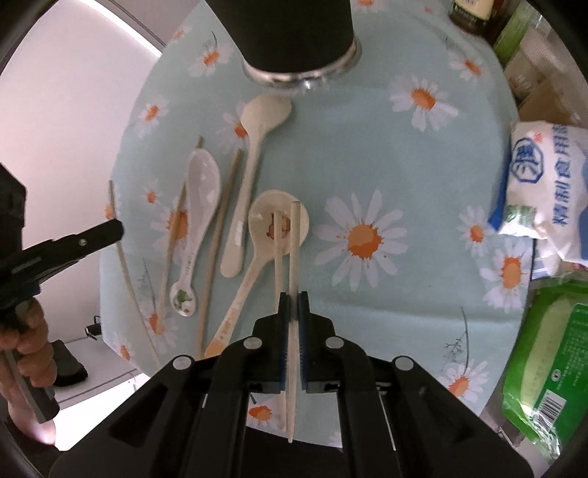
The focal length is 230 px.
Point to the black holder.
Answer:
(294,33)

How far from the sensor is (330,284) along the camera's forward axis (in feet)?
0.502

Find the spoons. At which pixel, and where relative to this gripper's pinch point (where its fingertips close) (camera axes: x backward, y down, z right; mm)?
[200, 191], offset (-36, -78, -73)

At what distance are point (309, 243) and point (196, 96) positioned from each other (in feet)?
0.650

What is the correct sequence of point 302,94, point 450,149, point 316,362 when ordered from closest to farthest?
point 316,362
point 450,149
point 302,94

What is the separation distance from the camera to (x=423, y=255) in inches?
5.43

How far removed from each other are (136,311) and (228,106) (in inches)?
9.21

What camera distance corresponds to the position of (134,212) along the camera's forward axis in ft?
0.663

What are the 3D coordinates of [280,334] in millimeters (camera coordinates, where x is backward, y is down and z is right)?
(-86, 37, -5)

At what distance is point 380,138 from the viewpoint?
0.146 metres

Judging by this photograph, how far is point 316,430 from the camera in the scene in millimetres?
151

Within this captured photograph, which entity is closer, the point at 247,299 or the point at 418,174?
the point at 418,174

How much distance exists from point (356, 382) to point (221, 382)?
42 mm

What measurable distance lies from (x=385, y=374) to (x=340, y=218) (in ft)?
0.351

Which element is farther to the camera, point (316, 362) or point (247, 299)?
point (247, 299)

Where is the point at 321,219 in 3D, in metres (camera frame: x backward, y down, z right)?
(-0.156, -0.017, 0.020)

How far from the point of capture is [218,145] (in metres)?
0.178

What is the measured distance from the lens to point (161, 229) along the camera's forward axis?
0.191 m

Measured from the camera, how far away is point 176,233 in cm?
18.5
